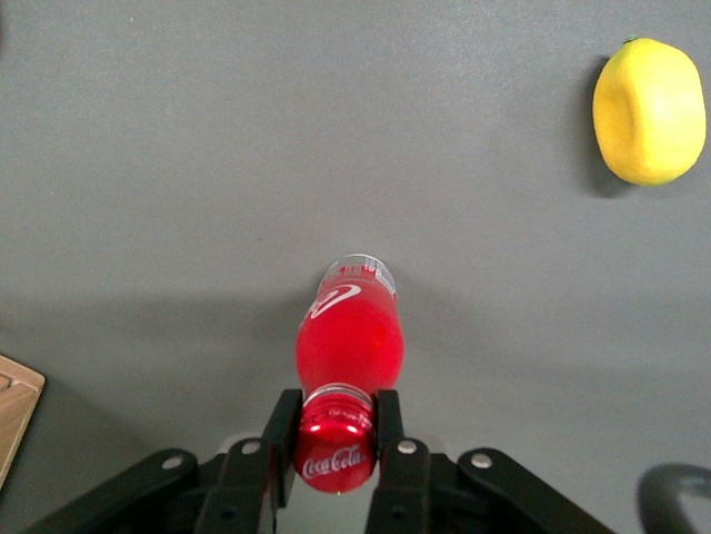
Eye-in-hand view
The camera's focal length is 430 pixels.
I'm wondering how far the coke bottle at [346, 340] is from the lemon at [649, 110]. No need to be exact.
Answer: 8 in
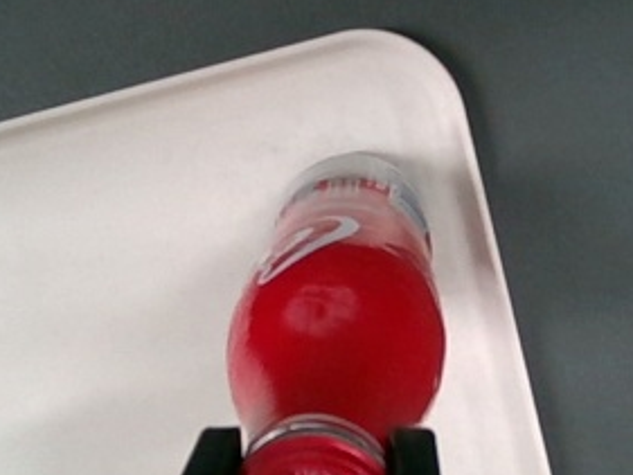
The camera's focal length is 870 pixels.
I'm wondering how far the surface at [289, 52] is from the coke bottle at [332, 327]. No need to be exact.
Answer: 6 in
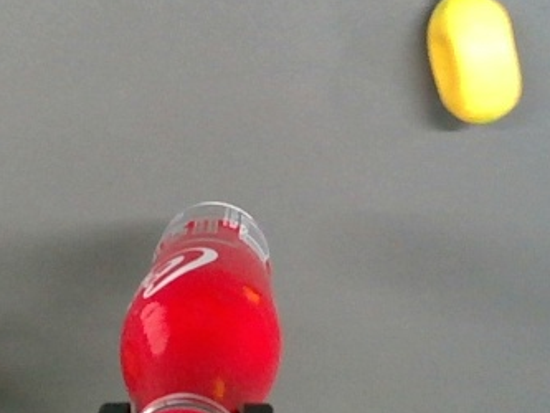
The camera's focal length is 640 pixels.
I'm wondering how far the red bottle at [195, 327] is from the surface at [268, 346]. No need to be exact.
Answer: 1 in
